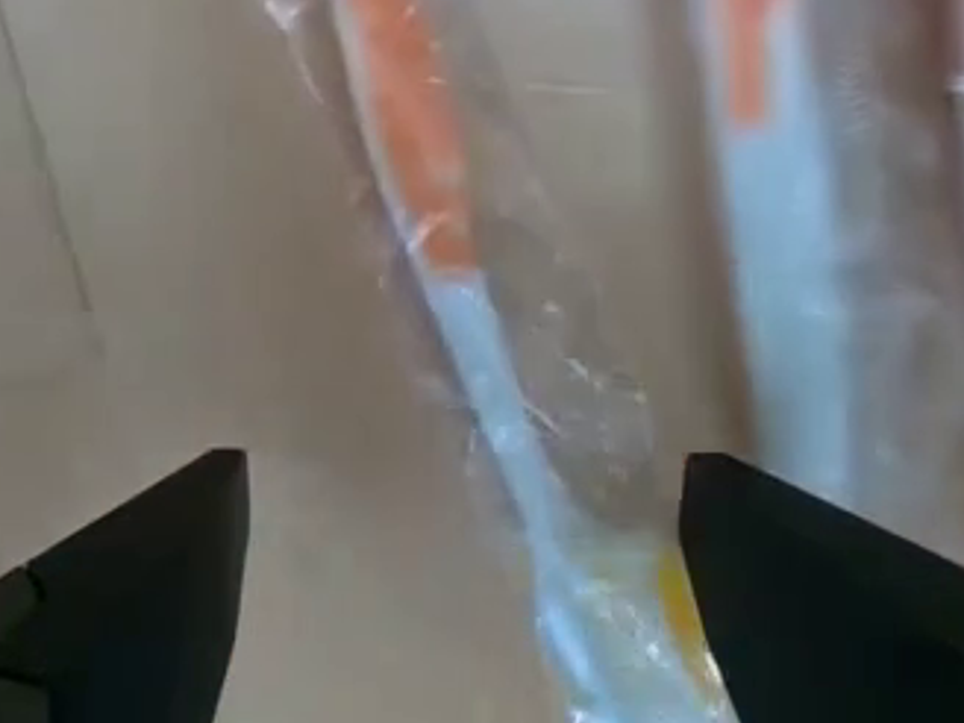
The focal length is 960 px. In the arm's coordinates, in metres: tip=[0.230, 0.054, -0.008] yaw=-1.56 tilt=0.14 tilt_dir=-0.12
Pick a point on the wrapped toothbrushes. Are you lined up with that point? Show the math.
Wrapped toothbrushes: pixel (451, 236)
Where the gripper would land: (462, 466)
Offset right in the picture ≈ -0.002 m
Offset up in the picture ≈ 0.028 m
Picture right, in the arm's axes = (cos(yaw), sin(yaw)) = (cos(-1.56), sin(-1.56)) = (0.011, -1.000)
Picture up, in the arm's axes = (-sin(yaw), cos(yaw)) = (1.000, 0.011)
Move = offset right * picture right + offset up * picture up = -0.002 * (0.011, -1.000) + 0.028 * (1.000, 0.011) = (0.028, 0.002) m
Target = tip + move = (0.230, 0.054) + (0.028, 0.002) = (0.258, 0.056) m
Length of the move = sqrt(0.028^2 + 0.002^2) = 0.028 m
Lined up (within 0.02 m)? 0.028 >= 0.02, so no
